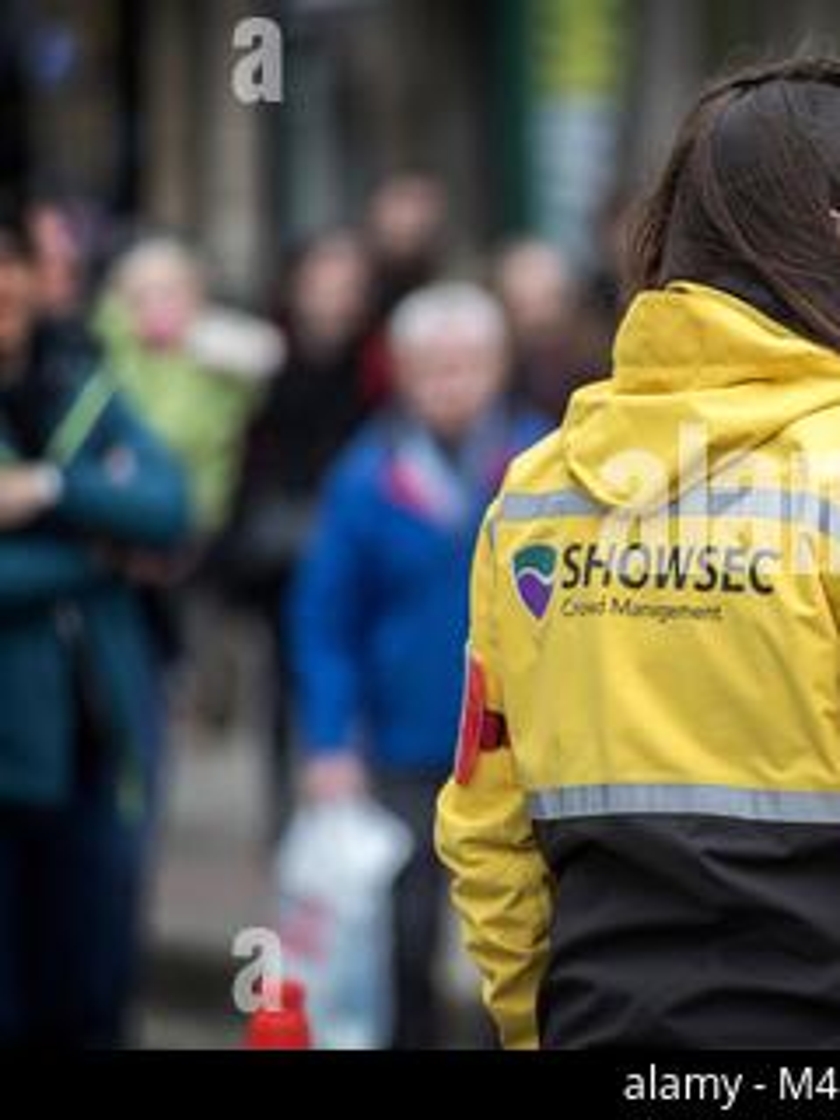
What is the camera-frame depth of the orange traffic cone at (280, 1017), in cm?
959.7
